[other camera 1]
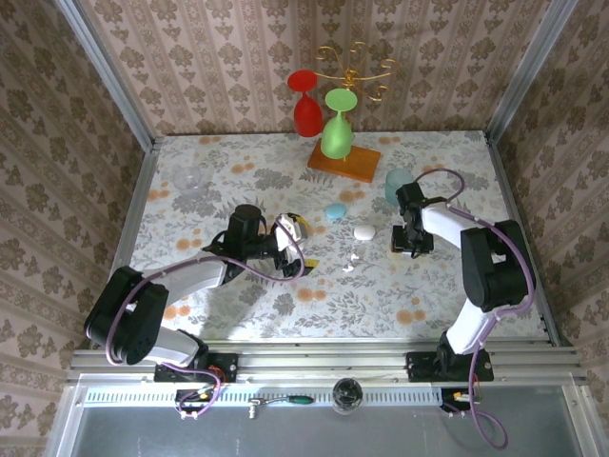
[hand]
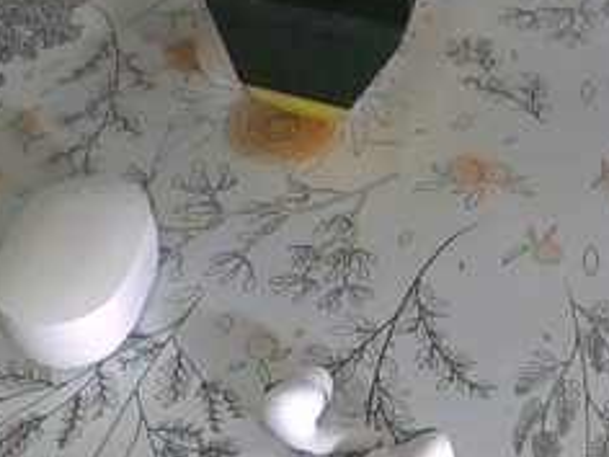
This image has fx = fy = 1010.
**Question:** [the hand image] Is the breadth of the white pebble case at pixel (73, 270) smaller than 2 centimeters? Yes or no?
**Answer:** No

